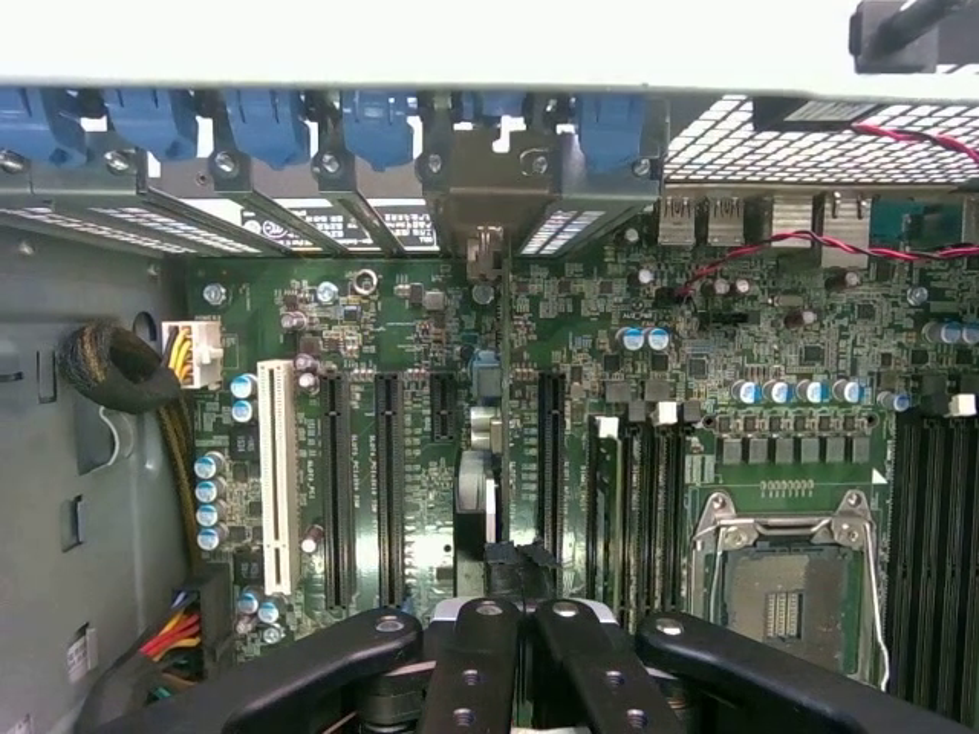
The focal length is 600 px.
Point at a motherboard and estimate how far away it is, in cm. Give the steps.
Position in the image: (653, 421)
Endpoints: (195, 425), (900, 457)
Apparent size = √((900 − 195)² + (457 − 425)²) = 706 px
Actual size ≈ 27.6 cm
Distance from the camera = focal length × actual size / apparent size = 600 × 27.6 / 706 = 23.5 cm
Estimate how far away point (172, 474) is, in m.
0.224
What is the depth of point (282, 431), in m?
0.218
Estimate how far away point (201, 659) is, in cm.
20.9
